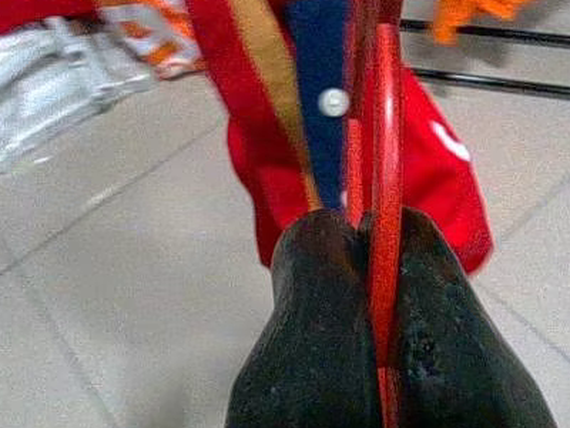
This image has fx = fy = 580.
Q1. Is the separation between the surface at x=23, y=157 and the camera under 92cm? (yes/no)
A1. no

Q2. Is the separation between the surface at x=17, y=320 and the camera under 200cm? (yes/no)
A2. yes

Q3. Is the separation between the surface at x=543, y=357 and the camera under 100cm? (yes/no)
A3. yes

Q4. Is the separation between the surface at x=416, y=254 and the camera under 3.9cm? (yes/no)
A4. no

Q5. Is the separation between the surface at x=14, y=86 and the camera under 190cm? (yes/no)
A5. yes

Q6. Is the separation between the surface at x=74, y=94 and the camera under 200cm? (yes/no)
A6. yes

